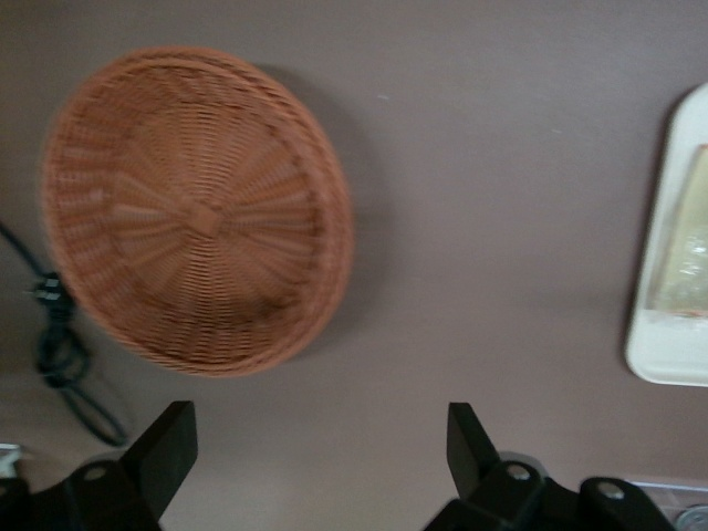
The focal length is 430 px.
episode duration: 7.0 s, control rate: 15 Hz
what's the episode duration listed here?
The episode duration is 7.0 s.

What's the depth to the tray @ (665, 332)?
It's roughly 39 cm from the lens.

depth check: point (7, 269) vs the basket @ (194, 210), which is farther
It would be point (7, 269).

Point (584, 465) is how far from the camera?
I'd estimate 45 cm.

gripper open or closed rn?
open

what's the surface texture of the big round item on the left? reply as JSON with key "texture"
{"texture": "woven"}

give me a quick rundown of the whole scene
A round reddish-brown wicker basket sits on a plain greyish surface at the left, with a dark cord bundled beside it. At the right edge there's a white tray, partly cut off, holding something pale in what looks like clear wrap. Two black gripper fingers come in from the bottom.

